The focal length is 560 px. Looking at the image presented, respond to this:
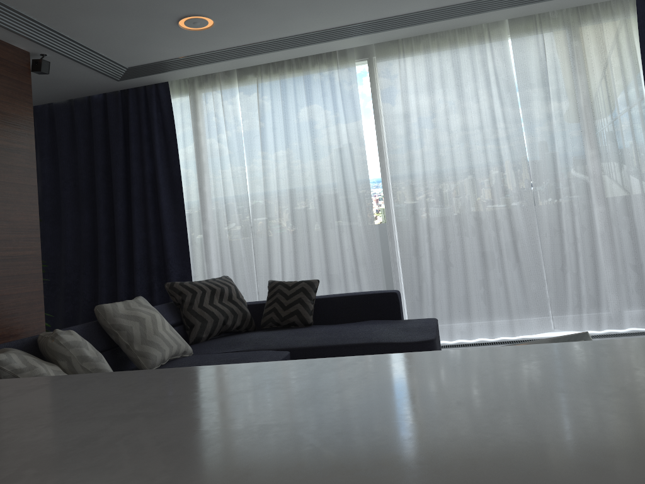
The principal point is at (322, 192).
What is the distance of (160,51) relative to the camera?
174 inches

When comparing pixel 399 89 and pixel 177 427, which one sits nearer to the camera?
pixel 177 427

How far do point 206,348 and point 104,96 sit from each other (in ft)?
9.77

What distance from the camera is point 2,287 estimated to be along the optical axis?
11.9 ft

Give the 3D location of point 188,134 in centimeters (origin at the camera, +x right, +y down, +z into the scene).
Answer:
(-126, -54, 522)

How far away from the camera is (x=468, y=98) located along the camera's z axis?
4.65 meters

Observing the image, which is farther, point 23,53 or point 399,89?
point 399,89

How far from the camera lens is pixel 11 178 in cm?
382

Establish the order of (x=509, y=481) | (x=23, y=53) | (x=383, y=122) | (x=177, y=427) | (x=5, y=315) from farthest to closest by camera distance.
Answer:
(x=383, y=122)
(x=23, y=53)
(x=5, y=315)
(x=177, y=427)
(x=509, y=481)

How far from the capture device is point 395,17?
423 cm

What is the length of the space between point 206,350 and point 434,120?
8.39 ft

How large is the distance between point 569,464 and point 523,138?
14.9ft

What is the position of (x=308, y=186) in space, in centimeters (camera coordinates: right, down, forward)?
(-12, -5, 493)

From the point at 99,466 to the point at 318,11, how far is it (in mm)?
3959

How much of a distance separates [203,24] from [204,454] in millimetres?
3999

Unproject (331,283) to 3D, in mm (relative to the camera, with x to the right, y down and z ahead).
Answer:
(78, 784, 4767)

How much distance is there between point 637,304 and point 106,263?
4515mm

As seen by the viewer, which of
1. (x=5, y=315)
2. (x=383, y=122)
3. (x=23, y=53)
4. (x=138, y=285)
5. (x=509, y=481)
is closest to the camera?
(x=509, y=481)

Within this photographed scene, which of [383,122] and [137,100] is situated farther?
[137,100]

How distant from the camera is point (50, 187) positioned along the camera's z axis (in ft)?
17.7

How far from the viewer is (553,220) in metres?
4.40

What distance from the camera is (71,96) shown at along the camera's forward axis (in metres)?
5.29

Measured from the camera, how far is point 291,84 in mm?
5035
